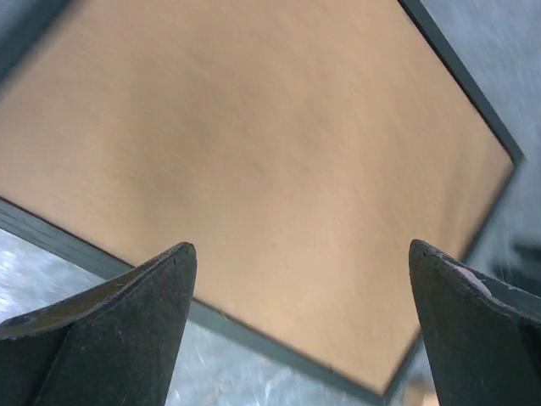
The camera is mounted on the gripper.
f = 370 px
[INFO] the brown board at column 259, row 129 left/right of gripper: left
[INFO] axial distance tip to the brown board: 146 millimetres
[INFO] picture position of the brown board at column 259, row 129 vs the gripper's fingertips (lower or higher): higher
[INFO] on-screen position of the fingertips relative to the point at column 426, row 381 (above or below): above
